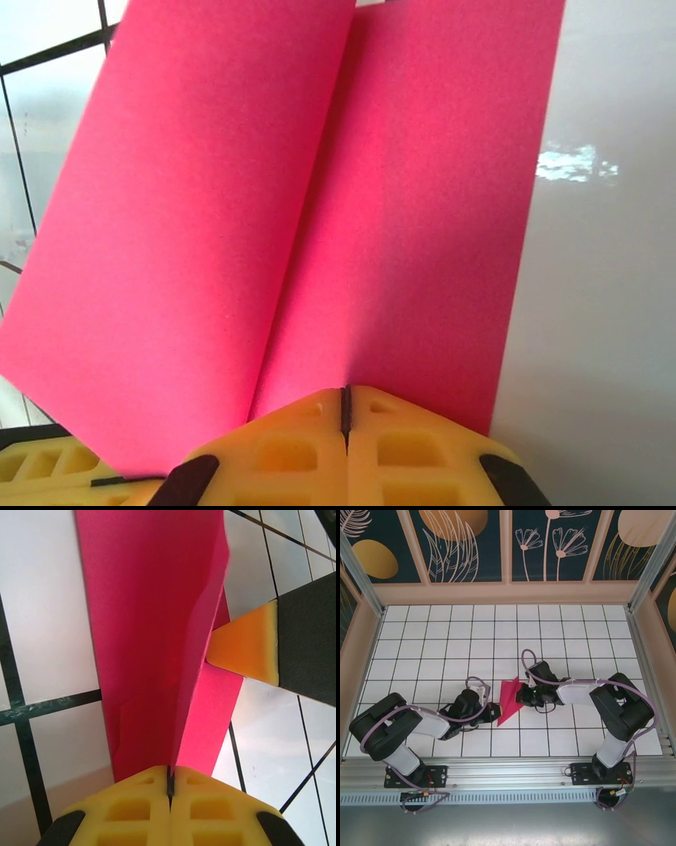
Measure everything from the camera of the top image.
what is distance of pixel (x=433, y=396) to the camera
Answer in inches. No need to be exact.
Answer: 3 in or so.
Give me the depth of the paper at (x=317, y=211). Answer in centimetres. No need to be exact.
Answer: About 9 cm.
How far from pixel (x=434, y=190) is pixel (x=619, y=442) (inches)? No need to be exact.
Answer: I'd say 2 in.
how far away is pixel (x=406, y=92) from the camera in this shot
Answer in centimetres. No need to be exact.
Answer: Pixel (x=406, y=92) sits about 7 cm away.
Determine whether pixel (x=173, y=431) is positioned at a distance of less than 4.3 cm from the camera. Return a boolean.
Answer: false
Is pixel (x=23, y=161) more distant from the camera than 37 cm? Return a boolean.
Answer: false
